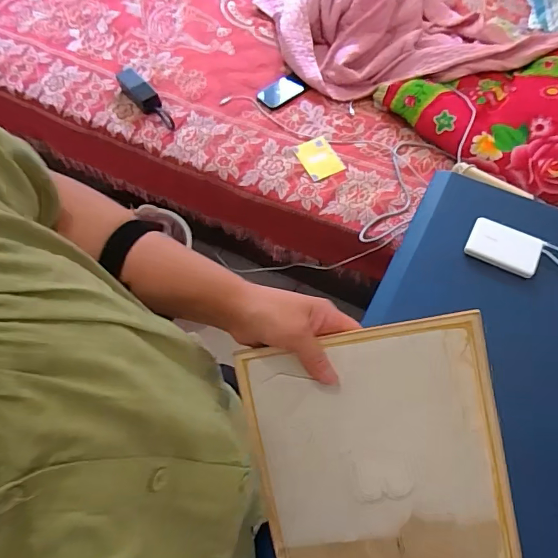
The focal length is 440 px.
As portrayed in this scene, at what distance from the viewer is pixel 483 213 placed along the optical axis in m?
0.69

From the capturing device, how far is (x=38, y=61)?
5.146 feet

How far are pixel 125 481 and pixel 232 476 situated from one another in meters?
0.11

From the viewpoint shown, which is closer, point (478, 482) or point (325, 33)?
point (478, 482)

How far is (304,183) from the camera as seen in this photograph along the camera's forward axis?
3.788ft

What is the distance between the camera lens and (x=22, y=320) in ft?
0.71

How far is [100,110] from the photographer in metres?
1.41

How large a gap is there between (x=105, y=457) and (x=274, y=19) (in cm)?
167.5

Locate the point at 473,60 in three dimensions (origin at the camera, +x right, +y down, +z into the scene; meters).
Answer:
(0.581, -0.652, 1.243)

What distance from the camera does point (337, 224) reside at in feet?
3.61

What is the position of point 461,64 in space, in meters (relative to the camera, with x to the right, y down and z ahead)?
(0.546, -0.638, 1.246)

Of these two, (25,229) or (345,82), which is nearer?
(25,229)

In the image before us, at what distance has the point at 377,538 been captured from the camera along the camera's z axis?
14.67 inches

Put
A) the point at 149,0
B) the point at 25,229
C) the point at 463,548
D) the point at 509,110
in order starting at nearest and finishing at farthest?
the point at 25,229
the point at 463,548
the point at 509,110
the point at 149,0

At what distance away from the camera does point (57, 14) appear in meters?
1.69

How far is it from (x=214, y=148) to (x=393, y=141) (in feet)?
1.67

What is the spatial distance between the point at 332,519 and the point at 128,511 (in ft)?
0.68

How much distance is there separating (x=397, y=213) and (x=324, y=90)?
1.713 feet

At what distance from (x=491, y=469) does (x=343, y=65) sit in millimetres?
1281

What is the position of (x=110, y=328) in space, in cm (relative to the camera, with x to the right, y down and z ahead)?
(-9.1, 2.7, 25.5)

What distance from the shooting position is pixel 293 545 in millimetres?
391

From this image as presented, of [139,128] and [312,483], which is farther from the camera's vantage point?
[139,128]

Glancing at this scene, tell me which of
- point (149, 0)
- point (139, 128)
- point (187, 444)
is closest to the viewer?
point (187, 444)
